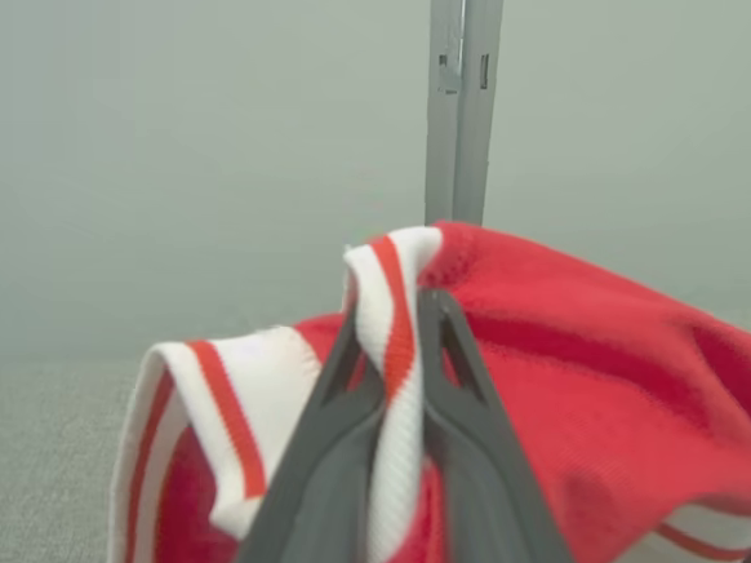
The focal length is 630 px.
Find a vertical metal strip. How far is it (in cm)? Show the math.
Position in the image: (476, 29)
Opposite edges: (430, 25), (500, 27)
Apparent size = √((500 - 430)² + (27 - 25)²) = 70 px
Physical size ≈ 6.9 cm
Depth = focal length × physical size / apparent size = 630 × 6.9 / 70 = 62.1 cm
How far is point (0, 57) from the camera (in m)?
0.56
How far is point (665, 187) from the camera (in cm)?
72.9
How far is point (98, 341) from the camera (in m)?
0.69
